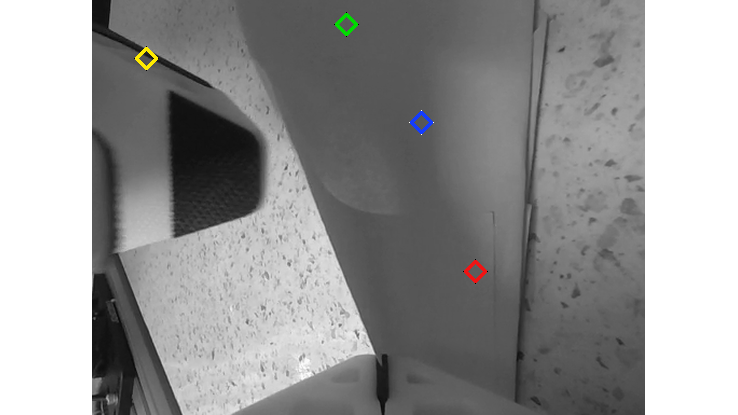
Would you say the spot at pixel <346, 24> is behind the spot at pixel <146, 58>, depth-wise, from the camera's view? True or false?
True
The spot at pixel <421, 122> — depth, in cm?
10.6 centimetres
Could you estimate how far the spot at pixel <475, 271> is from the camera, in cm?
9.4 centimetres
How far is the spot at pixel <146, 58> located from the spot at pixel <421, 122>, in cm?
6.8 centimetres
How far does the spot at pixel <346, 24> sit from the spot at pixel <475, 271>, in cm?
7.9 centimetres
